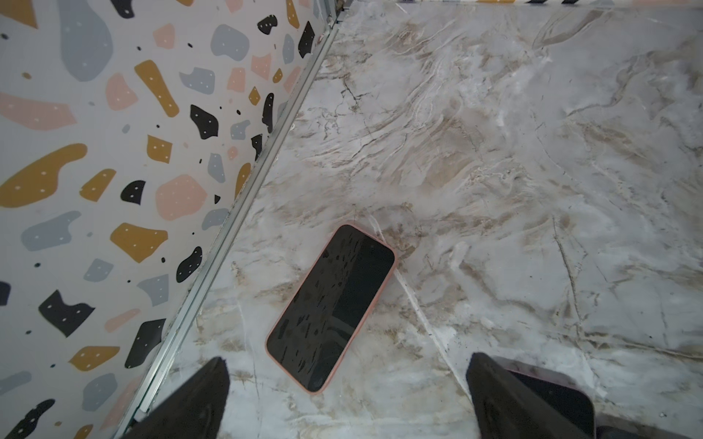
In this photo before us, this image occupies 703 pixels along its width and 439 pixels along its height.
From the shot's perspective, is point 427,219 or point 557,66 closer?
point 427,219

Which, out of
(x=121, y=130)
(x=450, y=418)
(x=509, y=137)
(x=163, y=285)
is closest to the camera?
(x=450, y=418)

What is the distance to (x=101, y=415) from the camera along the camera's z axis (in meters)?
0.281

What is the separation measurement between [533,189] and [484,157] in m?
0.057

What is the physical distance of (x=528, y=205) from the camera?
24.9cm

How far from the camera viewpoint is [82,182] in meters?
0.221

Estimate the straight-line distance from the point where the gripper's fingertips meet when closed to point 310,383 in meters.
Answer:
0.158

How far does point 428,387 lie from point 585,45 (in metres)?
0.410

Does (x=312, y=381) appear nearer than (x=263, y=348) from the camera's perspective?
Yes

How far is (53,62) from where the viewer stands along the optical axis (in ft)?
0.622

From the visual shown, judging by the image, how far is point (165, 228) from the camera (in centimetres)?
29.7

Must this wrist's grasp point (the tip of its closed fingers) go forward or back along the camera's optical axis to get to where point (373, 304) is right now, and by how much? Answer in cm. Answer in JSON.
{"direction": "forward", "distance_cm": 14.7}

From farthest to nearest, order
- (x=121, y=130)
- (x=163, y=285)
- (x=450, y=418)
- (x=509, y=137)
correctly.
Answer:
1. (x=163, y=285)
2. (x=509, y=137)
3. (x=121, y=130)
4. (x=450, y=418)

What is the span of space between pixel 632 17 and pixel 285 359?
0.544 meters

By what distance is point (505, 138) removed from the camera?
0.915 feet

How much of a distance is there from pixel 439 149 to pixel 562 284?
0.173m

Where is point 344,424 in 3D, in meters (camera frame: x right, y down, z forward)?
(-0.002, 0.160, 0.218)

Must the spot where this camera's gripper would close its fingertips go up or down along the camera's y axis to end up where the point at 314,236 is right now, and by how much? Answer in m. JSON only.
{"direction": "up", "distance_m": 0.045}

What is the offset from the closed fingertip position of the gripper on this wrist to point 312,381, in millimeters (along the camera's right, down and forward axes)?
(-31, 78, 133)

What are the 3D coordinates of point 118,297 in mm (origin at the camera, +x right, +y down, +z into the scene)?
(-248, 67, 268)

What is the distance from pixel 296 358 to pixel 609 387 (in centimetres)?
25.7

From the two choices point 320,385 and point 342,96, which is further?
point 342,96

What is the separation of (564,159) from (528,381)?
0.687 ft

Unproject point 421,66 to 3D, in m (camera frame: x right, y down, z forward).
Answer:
(0.103, -0.211, 0.338)

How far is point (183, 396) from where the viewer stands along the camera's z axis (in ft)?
0.238

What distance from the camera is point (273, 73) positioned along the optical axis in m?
0.388

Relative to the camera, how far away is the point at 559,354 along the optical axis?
0.204 m
